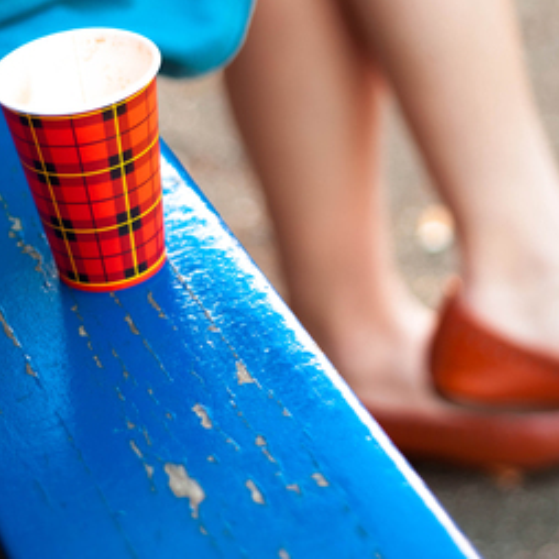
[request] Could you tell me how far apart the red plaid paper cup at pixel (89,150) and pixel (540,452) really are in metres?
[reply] 0.532 m.
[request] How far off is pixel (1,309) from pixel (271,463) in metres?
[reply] 0.136 m.
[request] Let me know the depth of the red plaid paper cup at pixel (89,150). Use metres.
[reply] 0.588 m.
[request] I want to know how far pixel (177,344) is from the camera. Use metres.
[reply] 0.579 m.
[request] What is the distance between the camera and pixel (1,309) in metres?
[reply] 0.593 m.
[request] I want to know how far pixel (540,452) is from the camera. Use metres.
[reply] 1.033 m.
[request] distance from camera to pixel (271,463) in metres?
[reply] 0.535 m.
